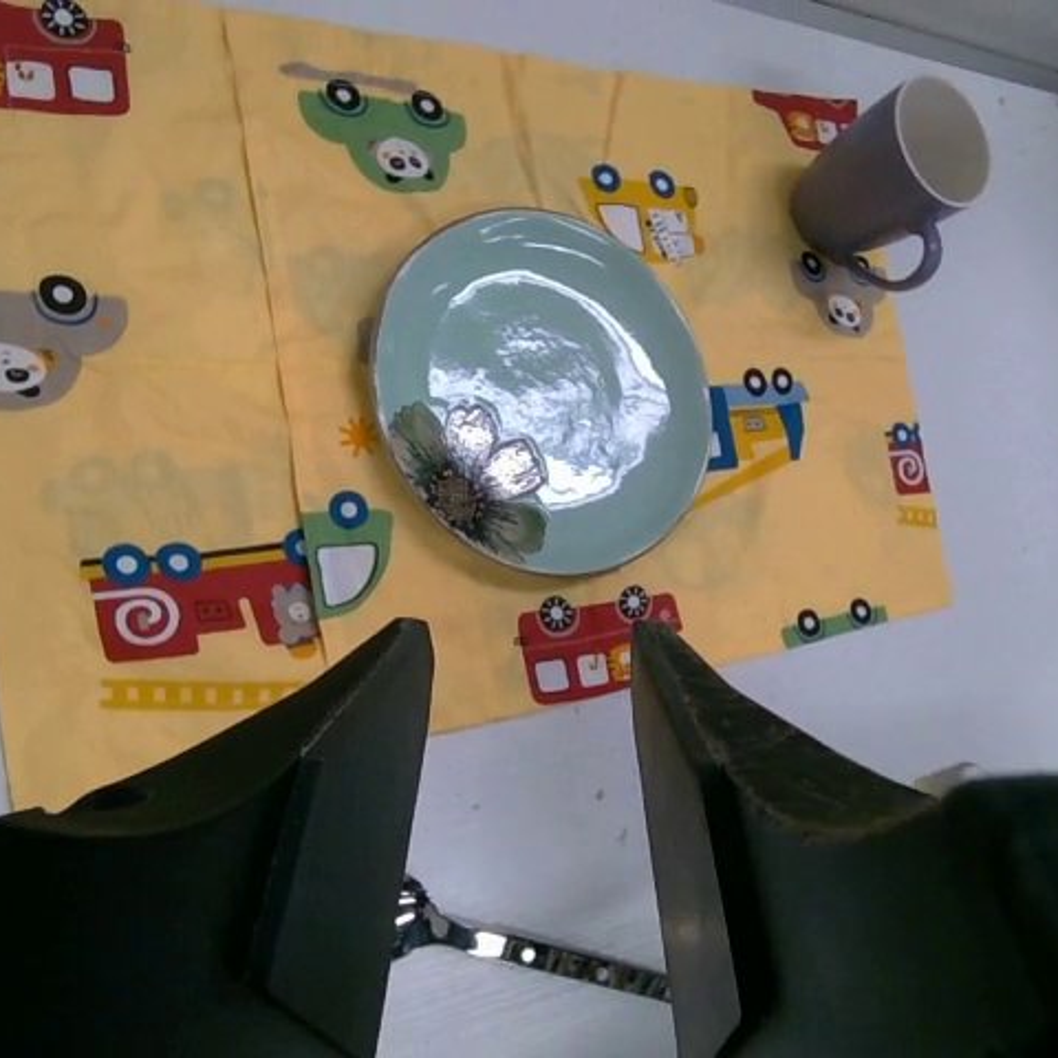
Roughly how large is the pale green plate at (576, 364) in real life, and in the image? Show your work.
Real size ≈ 19.7 cm
Opposite edges: (427, 241), (656, 546)
Size in pixels = √((656 - 427)² + (546 - 241)²) = 381 px
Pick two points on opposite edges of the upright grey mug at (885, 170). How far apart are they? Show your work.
Real size ≈ 8.3 cm
Opposite edges: (842, 130), (941, 221)
Size in pixels = √((941 - 842)² + (221 - 130)²) = 134 px
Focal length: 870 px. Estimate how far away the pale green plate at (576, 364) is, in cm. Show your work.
Distance = focal length · real size / size in pixels = 870 · 19.7 / 381 = 45.0 cm
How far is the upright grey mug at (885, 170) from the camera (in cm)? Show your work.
Distance = focal length · real size / size in pixels = 870 · 8.3 / 134 = 53.9 cm
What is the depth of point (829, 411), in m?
0.567
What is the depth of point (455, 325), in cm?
44.2
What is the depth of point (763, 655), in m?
0.518
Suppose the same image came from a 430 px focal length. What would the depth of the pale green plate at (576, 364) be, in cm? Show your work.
Distance = focal length · real size / size in pixels = 430 · 19.7 / 381 = 22.2 cm
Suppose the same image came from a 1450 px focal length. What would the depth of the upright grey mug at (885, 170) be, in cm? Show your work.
Distance = focal length · real size / size in pixels = 1450 · 8.3 / 134 = 89.8 cm
